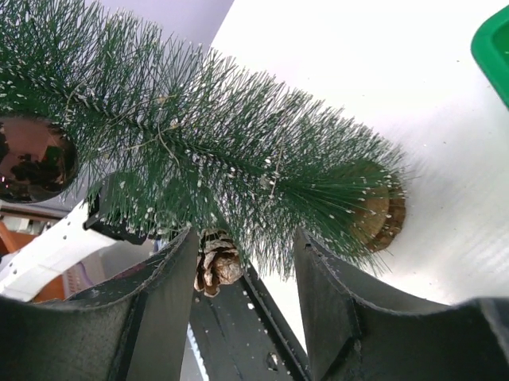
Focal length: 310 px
Operator: Could you work out how far sideways the hand must move to line up with the green tray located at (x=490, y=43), in centimetres?
Robot: right: 15.0 cm
Operator: How far is the brown pine cone from where the fingertips are, in centimetres?
Robot: 5.1 cm
Operator: tcp to the green tray along the approach axis, how far
(in centimetres)
Robot: 11.3 cm
